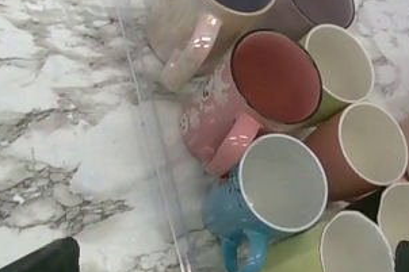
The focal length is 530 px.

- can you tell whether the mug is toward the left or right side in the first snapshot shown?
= right
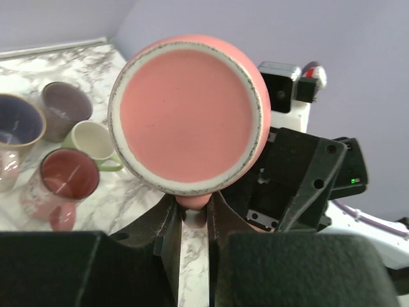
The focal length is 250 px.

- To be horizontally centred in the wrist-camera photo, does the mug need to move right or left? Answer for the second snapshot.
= right
